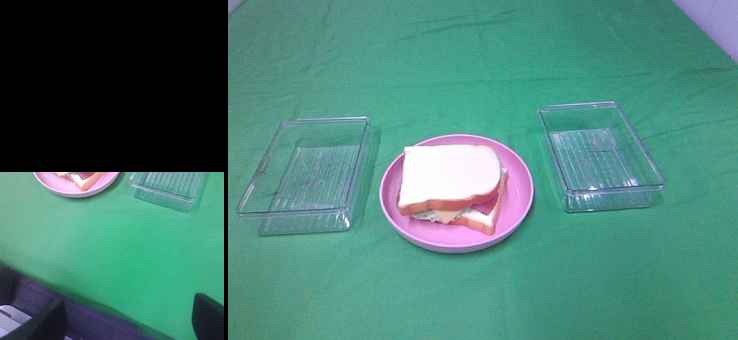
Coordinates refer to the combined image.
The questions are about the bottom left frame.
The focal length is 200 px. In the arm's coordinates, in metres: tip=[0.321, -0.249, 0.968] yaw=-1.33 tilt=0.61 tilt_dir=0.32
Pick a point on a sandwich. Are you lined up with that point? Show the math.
Sandwich: pixel (83, 179)
Going straight down, the gripper lands at: (130, 309)
Error right in the picture: about -0.096 m
Error up in the picture: about 0.268 m
Picture right, in the arm's axes = (cos(yaw), sin(yaw)) = (cos(-1.33), sin(-1.33)) = (0.238, -0.971)
Picture up, in the arm's axes = (-sin(yaw), cos(yaw)) = (0.971, 0.238)
Move = error right * picture right + error up * picture up = -0.096 * (0.238, -0.971) + 0.268 * (0.971, 0.238) = (0.237, 0.157) m
Goal = tip + move = (0.321, -0.249) + (0.237, 0.157) = (0.558, -0.092) m
Distance to move = sqrt(0.237^2 + 0.157^2) = 0.284 m
Lined up (within 0.02 m)? 0.284 >= 0.02, so no
